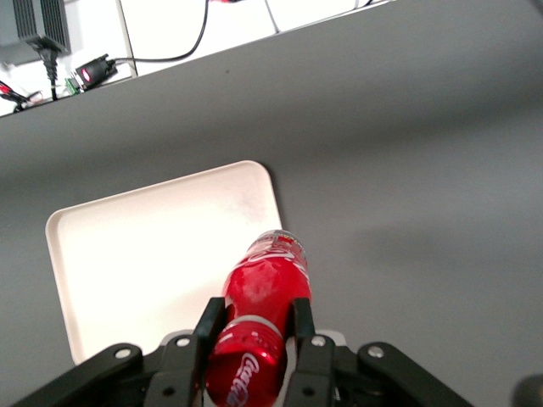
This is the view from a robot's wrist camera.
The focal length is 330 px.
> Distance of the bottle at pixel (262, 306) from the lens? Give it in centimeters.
Maybe 14.1 centimeters.
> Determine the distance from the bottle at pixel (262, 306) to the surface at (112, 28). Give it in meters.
Just about 0.553 meters.
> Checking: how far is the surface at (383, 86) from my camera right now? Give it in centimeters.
I'd estimate 45.9 centimeters.
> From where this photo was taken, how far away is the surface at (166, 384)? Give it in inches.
About 3.2 inches from the camera.
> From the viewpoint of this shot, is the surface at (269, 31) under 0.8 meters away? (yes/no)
Yes.
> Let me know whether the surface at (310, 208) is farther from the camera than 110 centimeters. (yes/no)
No.
